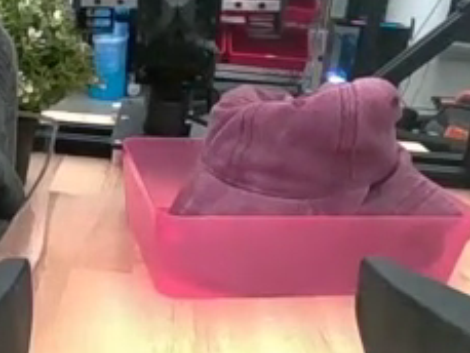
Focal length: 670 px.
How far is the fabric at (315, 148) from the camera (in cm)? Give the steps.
Real span ≈ 9.4 cm
Edge pixels: (315, 93), (315, 214)
Span in the image = 214 − 93 = 121 px
Distance = focal length × real span ÷ span in the image = 670 × 9.4 ÷ 121 = 52.0 cm
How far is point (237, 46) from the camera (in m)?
5.194
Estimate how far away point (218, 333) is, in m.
0.451
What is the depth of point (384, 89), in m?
0.490
